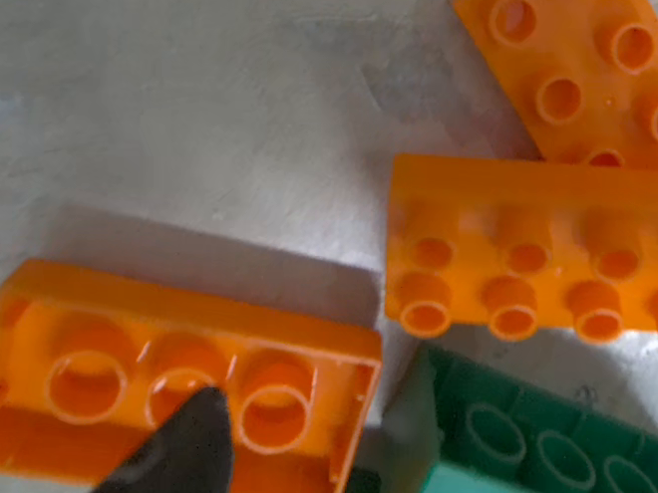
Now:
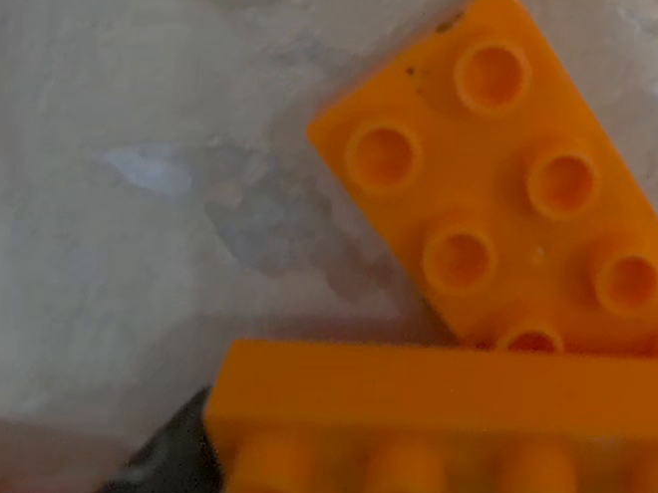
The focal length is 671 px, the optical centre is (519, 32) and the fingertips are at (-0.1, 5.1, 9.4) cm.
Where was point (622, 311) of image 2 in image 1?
out of view
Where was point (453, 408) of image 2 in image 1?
[560, 193]
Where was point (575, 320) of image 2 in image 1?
[634, 148]
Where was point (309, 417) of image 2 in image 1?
[461, 198]
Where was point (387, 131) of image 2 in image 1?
[519, 2]
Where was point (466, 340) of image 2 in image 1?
[560, 159]
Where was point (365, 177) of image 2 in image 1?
[502, 35]
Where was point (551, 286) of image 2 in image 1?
[619, 122]
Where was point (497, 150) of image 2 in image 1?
[591, 21]
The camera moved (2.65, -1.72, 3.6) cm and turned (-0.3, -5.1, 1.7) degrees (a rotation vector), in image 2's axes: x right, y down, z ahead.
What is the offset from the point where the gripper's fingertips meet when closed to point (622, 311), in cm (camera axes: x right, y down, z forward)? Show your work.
In image 1: out of view, so can't triangulate
Depth ≈ 9.0 cm
Right of the camera ≈ 1.4 cm
Down from the camera ≈ 3.5 cm
From the fingertips = (right, down, depth) − fingertips = (1.4, 3.5, 9.0) − (-0.1, 5.1, 9.4) = (1.5, -1.6, -0.4) cm
Between the fingers? maybe
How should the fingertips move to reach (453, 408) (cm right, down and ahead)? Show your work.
In image 1: (560, 193)
Lens distortion: small
With the camera's turn undone = (560, 193) rotated by (0.3, 5.1, -1.7) degrees = (625, 189)
Parallax in y = 189 − 408 = -219 px
Pixels from centre = 189 − 32 = 157 px
Depth = (focal length × move down − pixels from centre × move ahead) / parallax = (671 × (-1.72) − 157 × 3.6) / (-219) = (-1154.12 − 565.2) / (-219) = -1719.32 / (-219) = 7.9 cm
Right of the camera ≈ -0.8 cm
Down from the camera ≈ 4.1 cm
From the fingertips = (right, down, depth) − fingertips = (-0.8, 4.1, 7.9) − (-0.1, 5.1, 9.4) = (-0.7, -1.0, -1.5) cm
Between the fingers? maybe
